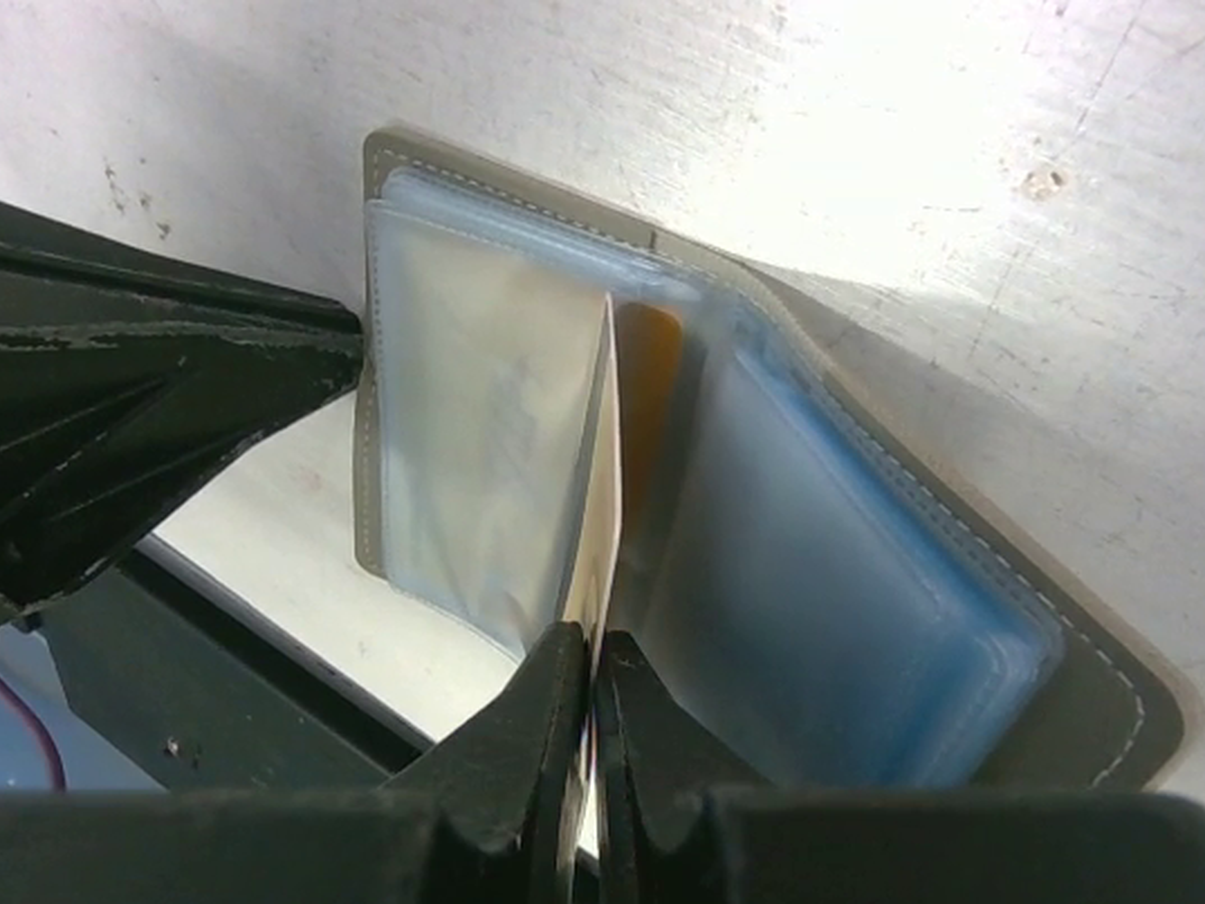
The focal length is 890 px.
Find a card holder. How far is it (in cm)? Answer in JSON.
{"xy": [826, 606], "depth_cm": 13.3}
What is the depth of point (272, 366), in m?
0.166
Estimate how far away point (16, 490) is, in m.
0.147
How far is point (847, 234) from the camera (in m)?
0.123
